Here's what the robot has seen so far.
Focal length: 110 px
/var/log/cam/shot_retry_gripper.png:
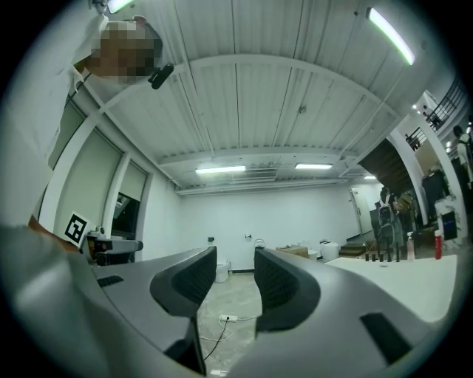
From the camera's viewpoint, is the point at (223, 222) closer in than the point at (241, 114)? No.
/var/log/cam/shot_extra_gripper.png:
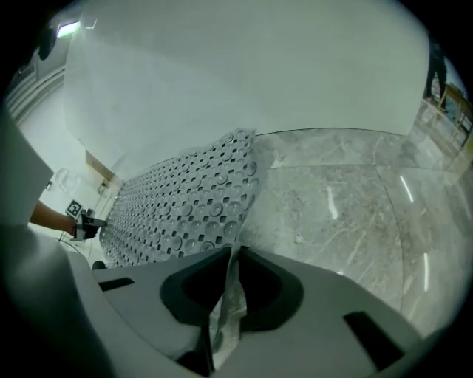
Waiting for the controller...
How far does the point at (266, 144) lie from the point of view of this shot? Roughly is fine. 0.2 m or so.
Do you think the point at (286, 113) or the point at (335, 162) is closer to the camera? The point at (335, 162) sits closer.
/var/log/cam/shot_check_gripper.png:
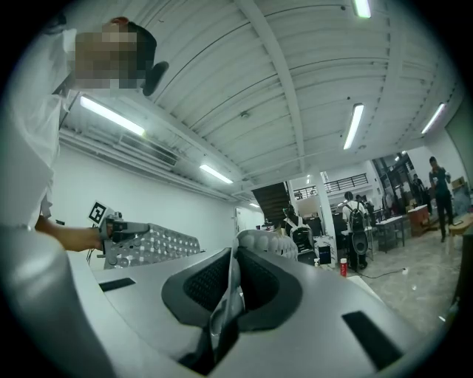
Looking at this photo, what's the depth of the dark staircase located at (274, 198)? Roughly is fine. 4.5 m from the camera.
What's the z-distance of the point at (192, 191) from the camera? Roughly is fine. Looks like 3.6 m.
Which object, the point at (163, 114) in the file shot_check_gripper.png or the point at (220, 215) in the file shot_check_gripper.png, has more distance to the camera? The point at (220, 215) in the file shot_check_gripper.png is further.
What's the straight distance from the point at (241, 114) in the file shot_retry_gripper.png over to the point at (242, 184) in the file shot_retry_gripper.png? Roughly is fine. Just about 2.1 m.
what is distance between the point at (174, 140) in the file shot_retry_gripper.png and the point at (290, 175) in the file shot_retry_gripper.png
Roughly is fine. The distance is about 3.5 m.
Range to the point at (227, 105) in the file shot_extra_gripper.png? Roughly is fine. It's 0.2 m away.
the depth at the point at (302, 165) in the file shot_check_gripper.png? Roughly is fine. Estimated at 2.9 m.
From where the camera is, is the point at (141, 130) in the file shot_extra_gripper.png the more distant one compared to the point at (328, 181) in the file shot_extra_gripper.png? Yes.
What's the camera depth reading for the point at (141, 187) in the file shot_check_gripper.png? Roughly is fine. Close to 2.2 m.
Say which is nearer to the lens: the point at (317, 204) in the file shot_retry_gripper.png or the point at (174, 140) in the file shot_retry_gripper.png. The point at (174, 140) in the file shot_retry_gripper.png, it seems.
